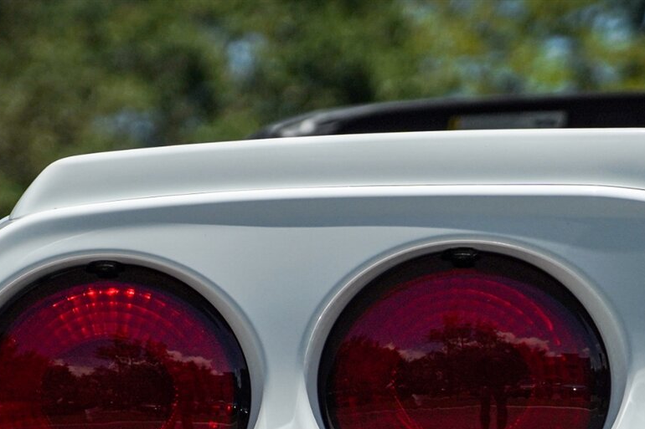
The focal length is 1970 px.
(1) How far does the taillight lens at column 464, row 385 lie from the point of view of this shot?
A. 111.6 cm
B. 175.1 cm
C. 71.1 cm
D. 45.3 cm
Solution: A
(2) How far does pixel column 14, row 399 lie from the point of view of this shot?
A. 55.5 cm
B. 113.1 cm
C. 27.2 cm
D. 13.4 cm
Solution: B
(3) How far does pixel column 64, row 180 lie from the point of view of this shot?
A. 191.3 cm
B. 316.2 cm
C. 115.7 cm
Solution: C
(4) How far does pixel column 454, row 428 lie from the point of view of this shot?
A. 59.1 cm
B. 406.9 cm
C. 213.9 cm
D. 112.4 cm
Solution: D
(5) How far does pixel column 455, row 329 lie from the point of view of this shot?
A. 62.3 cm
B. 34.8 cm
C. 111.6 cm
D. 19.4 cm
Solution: C
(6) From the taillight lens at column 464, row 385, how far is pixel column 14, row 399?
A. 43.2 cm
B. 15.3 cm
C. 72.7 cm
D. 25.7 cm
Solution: D
